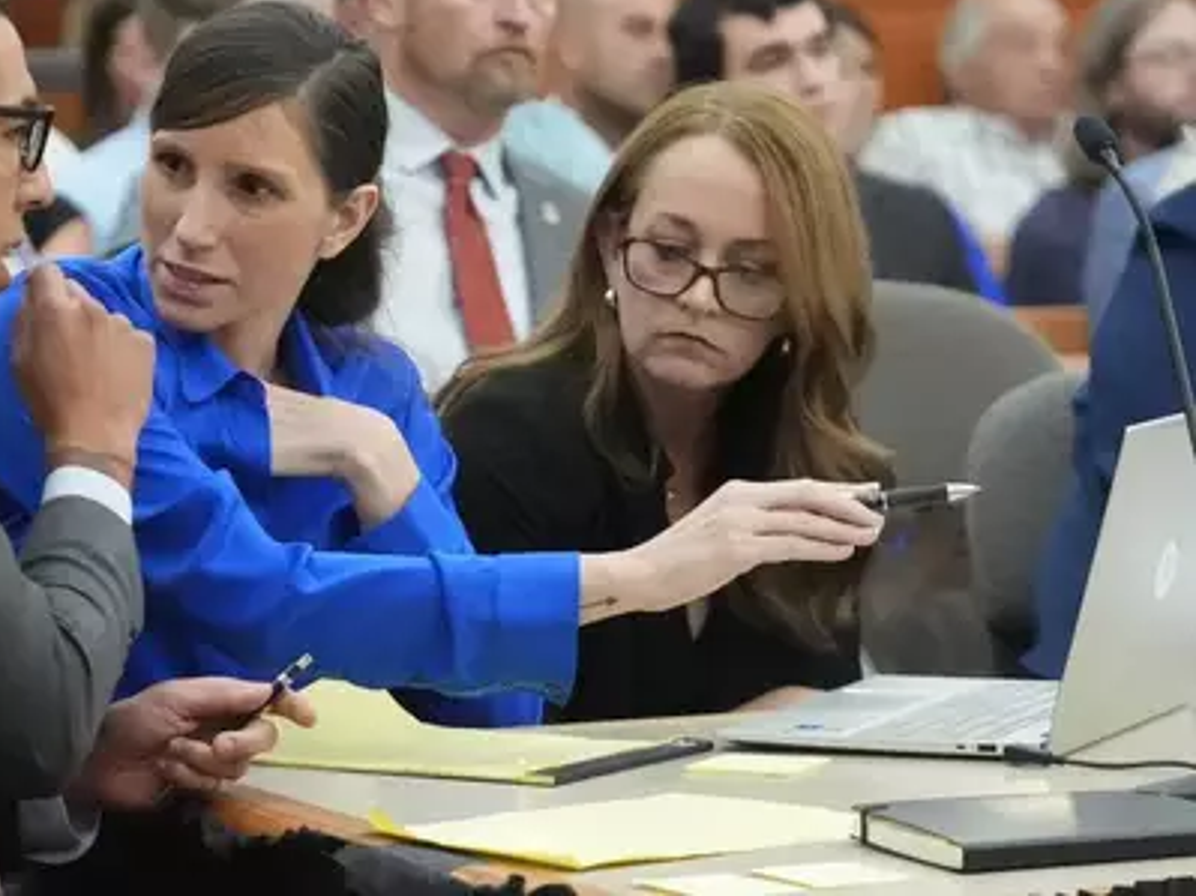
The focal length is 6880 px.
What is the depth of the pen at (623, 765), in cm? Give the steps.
Edge pixels: (544, 778), (714, 740)
Physical size across the line of sight ≈ 14.0 cm
Apparent size = sqrt((714 - 544)^2 + (778 - 740)^2) = 174 px
Distance = focal length * physical size / apparent size = 6880 * 14.0 / 174 = 553.6 cm
